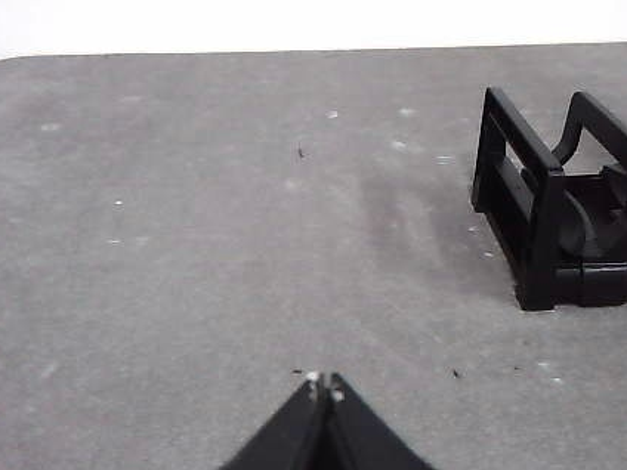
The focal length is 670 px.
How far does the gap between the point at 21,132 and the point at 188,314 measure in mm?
302

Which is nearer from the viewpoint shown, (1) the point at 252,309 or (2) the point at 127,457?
(2) the point at 127,457

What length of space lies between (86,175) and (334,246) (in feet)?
0.661

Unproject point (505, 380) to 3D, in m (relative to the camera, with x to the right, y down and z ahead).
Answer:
(0.085, 0.065, 0.297)

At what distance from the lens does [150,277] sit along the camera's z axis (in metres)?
0.372

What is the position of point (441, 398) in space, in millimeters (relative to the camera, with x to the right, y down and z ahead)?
(56, 71, 288)

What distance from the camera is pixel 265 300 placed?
1.151 feet

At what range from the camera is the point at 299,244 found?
0.399 meters

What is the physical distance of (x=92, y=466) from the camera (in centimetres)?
26.1

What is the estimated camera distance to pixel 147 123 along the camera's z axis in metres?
0.568

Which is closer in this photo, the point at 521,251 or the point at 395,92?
the point at 521,251

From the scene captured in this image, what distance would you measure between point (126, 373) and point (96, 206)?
17.1 centimetres

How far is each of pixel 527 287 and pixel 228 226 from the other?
183 mm

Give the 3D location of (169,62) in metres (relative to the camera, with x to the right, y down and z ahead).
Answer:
(-0.151, -0.181, 0.718)

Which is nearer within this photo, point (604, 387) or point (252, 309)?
point (604, 387)

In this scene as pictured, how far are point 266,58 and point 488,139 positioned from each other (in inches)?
14.75

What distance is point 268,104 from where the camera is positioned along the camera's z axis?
604 mm

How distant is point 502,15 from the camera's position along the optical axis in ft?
2.429

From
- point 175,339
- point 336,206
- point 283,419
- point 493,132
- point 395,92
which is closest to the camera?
point 283,419

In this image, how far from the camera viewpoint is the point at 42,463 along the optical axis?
0.861ft

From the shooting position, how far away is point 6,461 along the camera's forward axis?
10.38 inches

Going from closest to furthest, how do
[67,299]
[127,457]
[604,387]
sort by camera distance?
[127,457] → [604,387] → [67,299]

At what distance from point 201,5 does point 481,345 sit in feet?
1.785
